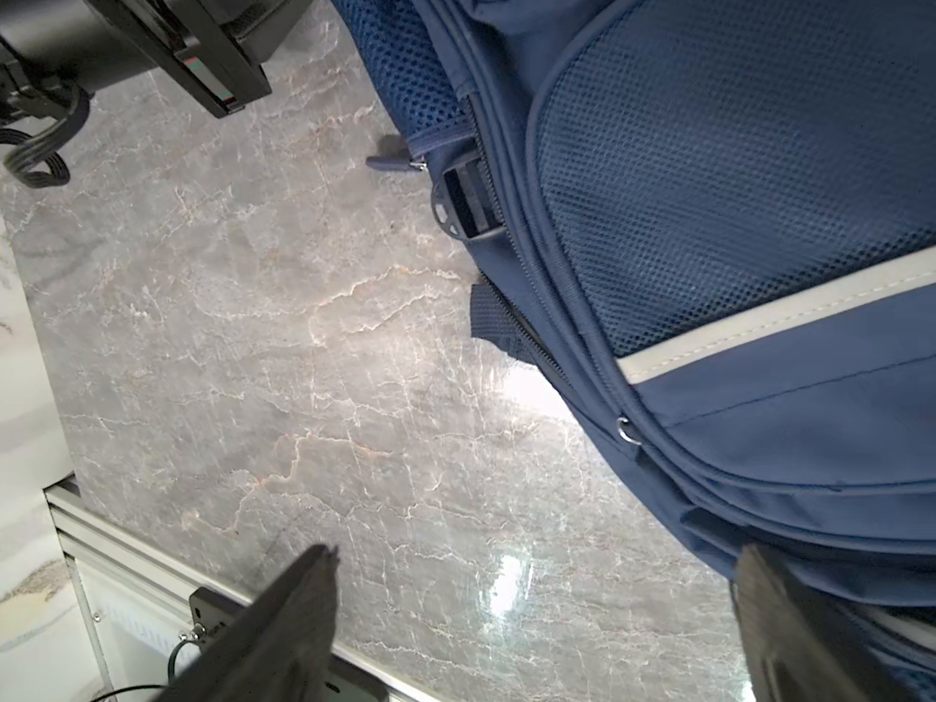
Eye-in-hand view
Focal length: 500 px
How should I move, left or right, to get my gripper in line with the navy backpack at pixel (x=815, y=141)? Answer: right
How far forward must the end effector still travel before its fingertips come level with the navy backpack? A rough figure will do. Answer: 3 inches
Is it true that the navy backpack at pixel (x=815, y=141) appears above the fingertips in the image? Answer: yes
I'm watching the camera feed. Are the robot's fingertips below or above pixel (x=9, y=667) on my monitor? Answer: above
